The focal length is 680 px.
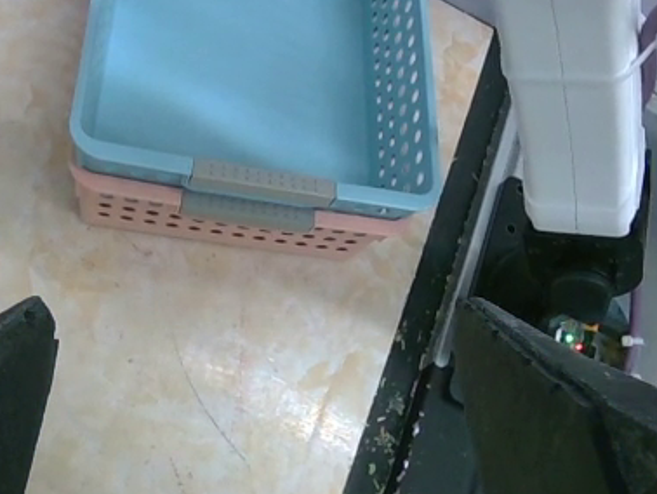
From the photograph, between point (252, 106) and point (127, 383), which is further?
point (252, 106)

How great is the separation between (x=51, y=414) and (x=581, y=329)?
0.388 metres

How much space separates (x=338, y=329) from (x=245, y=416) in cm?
8.9

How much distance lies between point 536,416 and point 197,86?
16.15 inches

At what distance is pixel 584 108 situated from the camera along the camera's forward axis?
1.039ft

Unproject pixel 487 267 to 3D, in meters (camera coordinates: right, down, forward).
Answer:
(0.116, 0.014, 0.521)

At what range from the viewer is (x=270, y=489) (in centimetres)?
41.9

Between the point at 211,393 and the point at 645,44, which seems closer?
the point at 645,44

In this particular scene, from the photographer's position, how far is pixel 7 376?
11.7cm

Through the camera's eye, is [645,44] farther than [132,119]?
No

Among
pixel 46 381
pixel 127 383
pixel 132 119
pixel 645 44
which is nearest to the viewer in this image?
pixel 46 381

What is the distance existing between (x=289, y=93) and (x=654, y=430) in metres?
0.442

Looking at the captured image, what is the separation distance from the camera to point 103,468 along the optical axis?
388 mm

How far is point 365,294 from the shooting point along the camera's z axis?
493mm

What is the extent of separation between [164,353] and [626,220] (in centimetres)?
27.6

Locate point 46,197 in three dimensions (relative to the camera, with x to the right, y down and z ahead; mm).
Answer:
(-188, -33, 434)

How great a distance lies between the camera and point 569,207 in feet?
1.219

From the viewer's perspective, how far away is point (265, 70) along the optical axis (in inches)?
19.64

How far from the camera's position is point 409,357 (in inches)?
19.37

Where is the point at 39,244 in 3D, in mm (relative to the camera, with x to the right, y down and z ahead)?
(-187, -2, 421)

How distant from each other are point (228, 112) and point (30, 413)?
1.217ft

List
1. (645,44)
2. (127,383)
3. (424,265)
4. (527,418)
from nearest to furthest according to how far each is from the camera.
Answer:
(527,418), (645,44), (127,383), (424,265)

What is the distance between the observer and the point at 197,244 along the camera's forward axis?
461 mm
